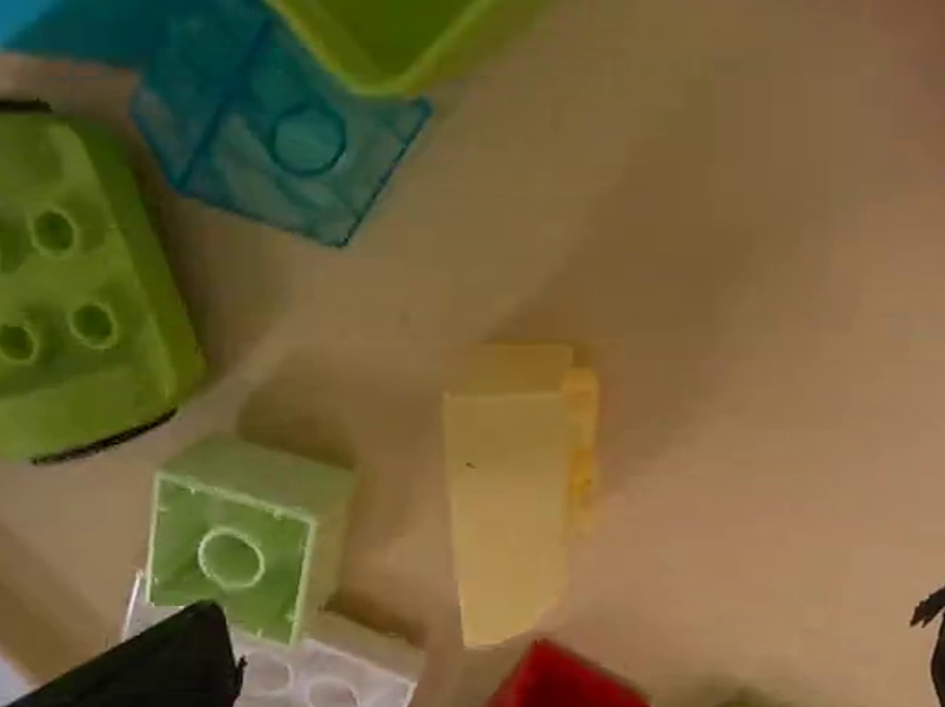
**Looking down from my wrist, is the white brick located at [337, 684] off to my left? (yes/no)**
yes

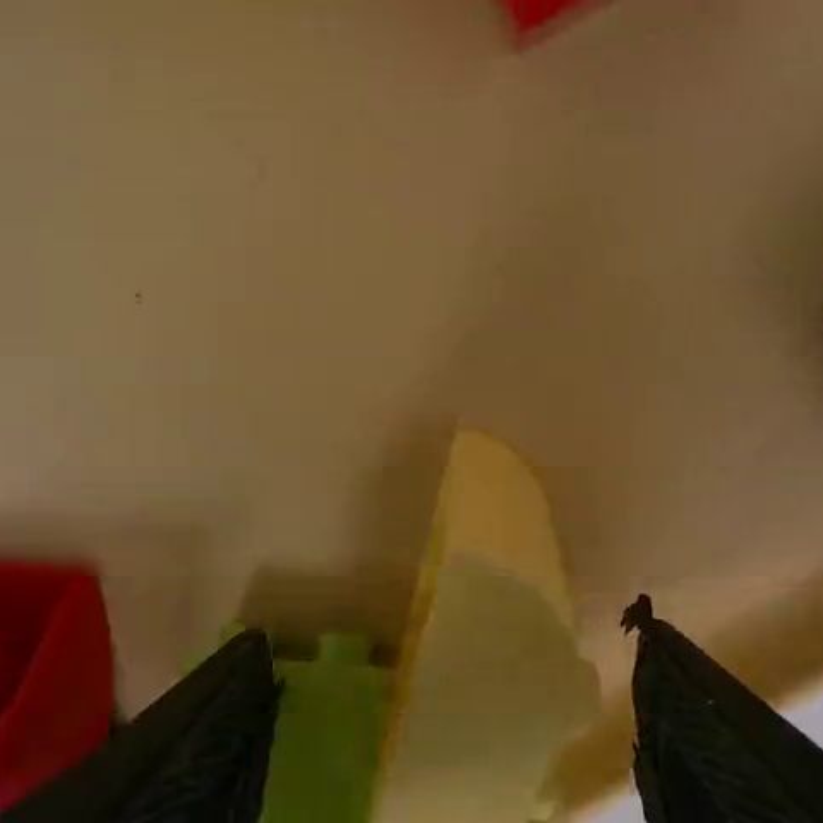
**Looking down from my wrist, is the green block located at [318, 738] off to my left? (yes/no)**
yes

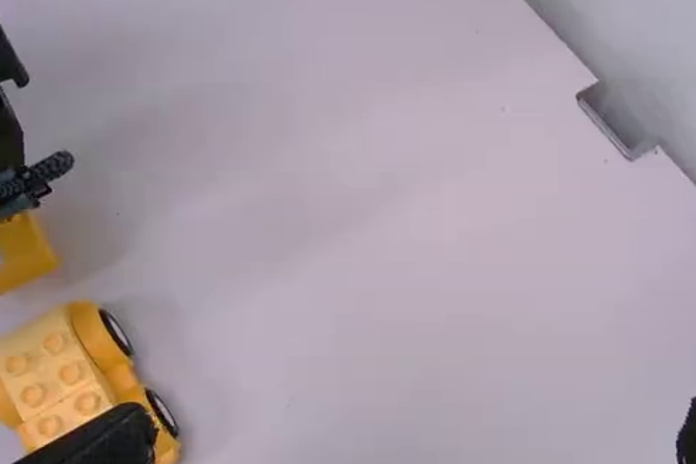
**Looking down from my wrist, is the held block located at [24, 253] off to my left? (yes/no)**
yes

